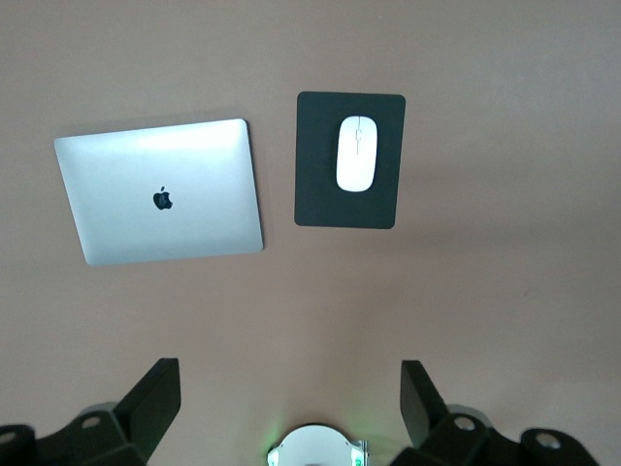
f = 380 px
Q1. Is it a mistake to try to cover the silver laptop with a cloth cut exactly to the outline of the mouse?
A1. Yes

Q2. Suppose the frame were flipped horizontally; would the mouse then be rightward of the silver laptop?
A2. No

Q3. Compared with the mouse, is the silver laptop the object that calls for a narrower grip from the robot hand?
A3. No

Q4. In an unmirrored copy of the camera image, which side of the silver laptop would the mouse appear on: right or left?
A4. Right

